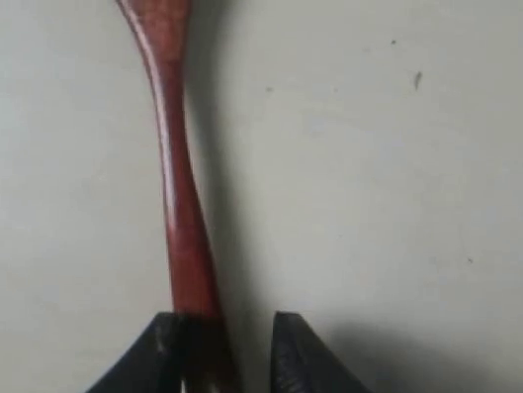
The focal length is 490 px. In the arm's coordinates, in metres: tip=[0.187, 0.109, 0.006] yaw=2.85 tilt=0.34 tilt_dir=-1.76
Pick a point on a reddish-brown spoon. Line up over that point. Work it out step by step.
Reddish-brown spoon: pixel (157, 22)
Going straight down, the gripper lands at: (230, 338)
Gap right in the image ≈ -0.020 m
Gap up in the image ≈ 0.082 m
Image right, in the arm's axes = (cos(yaw), sin(yaw)) = (cos(2.85), sin(2.85)) = (-0.958, 0.287)
Image up, in the arm's axes = (-sin(yaw), cos(yaw)) = (-0.287, -0.958)
Move = gap right × image right + gap up × image up = -0.020 × (-0.958, 0.287) + 0.082 × (-0.287, -0.958) = (-0.004, -0.084) m
Goal = tip + move = (0.187, 0.109) + (-0.004, -0.084) = (0.183, 0.025) m
Length of the move = √((-0.004)² + (-0.084)²) = 0.084 m
Lined up before the move (within 0.02 m)? 0.084 ≥ 0.02, so no
